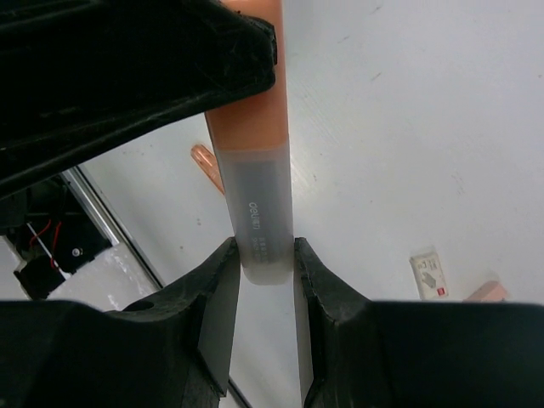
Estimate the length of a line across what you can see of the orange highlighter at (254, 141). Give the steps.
Physical span ≈ 2.4 cm
Opposite edges: (212, 144), (288, 140)
Span in pixels = √((288 - 212)² + (144 - 140)²) = 76 px
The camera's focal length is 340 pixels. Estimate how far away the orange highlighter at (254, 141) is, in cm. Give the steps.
Depth = focal length · physical span / span in pixels = 340 · 2.4 / 76 = 10.7 cm
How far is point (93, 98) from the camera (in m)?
0.07
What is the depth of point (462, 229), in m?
0.42
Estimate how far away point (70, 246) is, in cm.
42.9
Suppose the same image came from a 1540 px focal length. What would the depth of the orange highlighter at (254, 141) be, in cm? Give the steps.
Depth = focal length · physical span / span in pixels = 1540 · 2.4 / 76 = 48.6 cm
